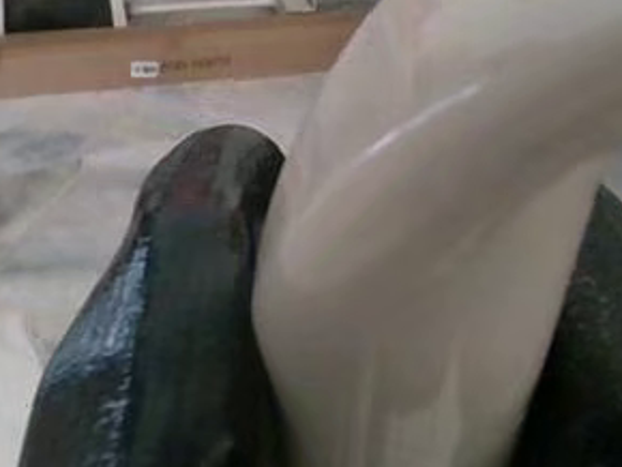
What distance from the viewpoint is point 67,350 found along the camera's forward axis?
0.219 feet

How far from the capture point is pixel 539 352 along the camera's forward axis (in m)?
0.065

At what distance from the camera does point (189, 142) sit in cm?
8.9

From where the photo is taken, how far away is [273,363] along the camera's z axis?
0.207ft

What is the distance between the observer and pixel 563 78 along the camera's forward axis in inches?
2.61

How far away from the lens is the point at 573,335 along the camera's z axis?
0.067m
